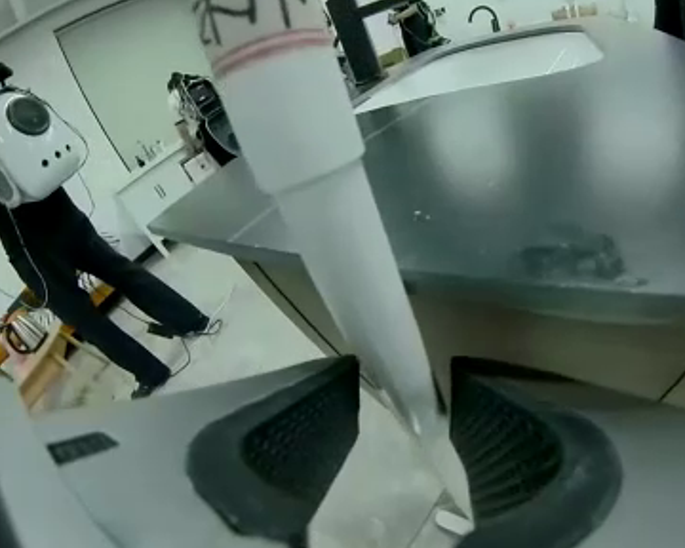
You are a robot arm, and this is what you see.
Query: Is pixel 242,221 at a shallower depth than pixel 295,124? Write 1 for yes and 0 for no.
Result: 0
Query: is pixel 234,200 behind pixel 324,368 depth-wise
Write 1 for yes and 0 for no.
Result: 1
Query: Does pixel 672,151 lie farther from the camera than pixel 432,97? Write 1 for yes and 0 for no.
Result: 0
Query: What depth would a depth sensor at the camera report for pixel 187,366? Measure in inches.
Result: 55.2
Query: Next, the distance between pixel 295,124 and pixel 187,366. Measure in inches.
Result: 64.2
